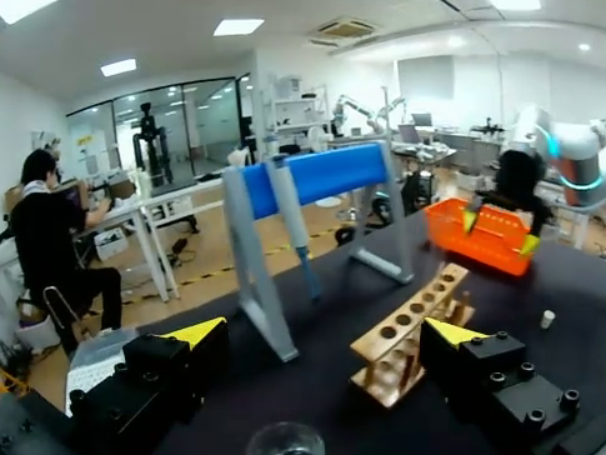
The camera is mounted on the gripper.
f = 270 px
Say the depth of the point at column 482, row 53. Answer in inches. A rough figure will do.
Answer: Approximately 132 inches.
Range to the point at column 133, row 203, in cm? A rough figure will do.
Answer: Approximately 153 centimetres.
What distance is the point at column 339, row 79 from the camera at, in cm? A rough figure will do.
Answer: Approximately 501 centimetres.
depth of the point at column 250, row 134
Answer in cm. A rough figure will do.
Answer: Approximately 579 centimetres.
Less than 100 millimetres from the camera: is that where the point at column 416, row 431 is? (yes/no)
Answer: No.
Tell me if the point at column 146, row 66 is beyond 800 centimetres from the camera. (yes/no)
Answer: No.
